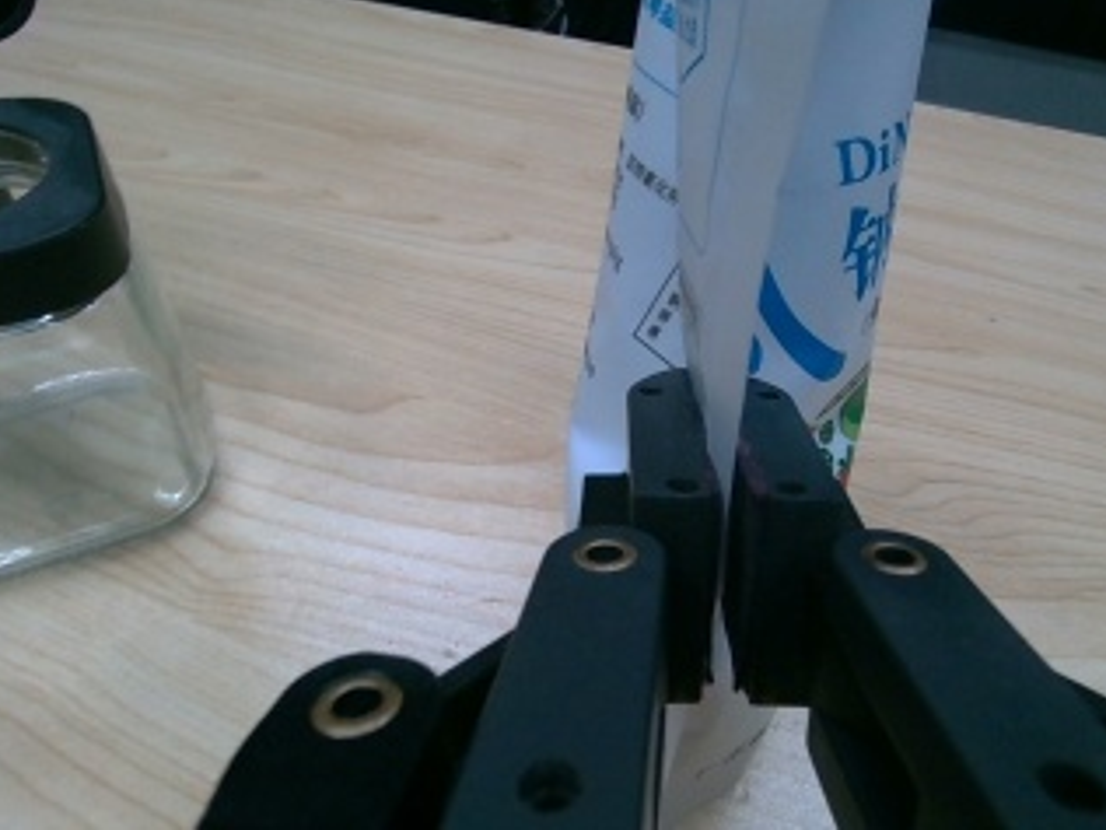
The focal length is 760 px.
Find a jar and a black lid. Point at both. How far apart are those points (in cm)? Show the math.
Jar: pixel (26, 485), depth ≈ 19.1 cm
Black lid: pixel (8, 271), depth ≈ 13.1 cm
Difference across the image ≈ 6.2 cm
Depth difference = 19.1 − 13.1 = 6.0 cm
Total distance = √(difference across the image² + depth difference²) = √(6.2² + 6.0²) = 8.6 cm
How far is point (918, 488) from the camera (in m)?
0.213
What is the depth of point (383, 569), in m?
0.183
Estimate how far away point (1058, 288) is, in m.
0.295
